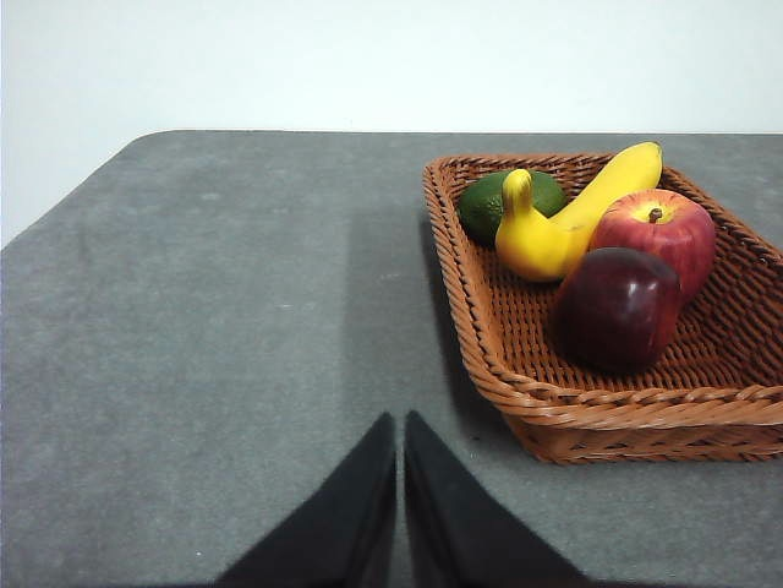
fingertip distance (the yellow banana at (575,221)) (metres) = 0.283
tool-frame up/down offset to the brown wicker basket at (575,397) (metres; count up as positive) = -0.041
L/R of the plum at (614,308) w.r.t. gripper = right
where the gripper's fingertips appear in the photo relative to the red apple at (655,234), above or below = below
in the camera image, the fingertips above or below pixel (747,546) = above
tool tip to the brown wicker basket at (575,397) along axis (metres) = 0.082
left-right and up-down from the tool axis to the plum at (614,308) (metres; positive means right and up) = [0.106, -0.033]
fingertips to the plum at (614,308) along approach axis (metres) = 0.154
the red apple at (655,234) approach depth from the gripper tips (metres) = 0.201
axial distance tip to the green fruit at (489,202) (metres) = 0.292
